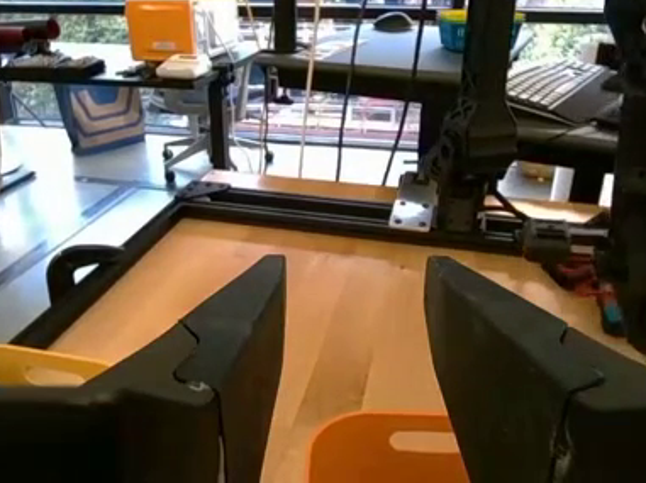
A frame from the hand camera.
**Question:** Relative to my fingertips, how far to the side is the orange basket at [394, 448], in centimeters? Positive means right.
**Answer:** 3.9

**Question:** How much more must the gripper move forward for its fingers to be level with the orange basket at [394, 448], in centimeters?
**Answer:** 15.2

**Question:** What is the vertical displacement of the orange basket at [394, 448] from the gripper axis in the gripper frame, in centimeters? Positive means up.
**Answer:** -20.0

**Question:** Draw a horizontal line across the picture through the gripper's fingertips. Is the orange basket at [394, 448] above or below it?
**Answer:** below

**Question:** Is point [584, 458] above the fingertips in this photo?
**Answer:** no

